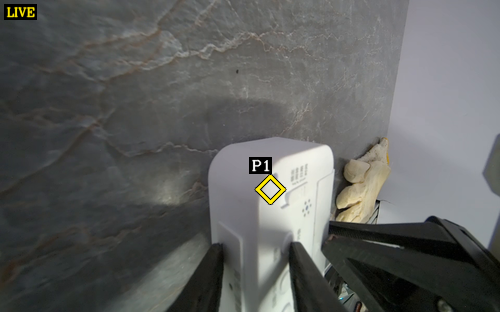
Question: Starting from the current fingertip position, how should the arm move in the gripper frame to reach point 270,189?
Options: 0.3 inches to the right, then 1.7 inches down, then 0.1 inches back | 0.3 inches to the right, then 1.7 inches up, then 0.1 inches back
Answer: 0.3 inches to the right, then 1.7 inches up, then 0.1 inches back

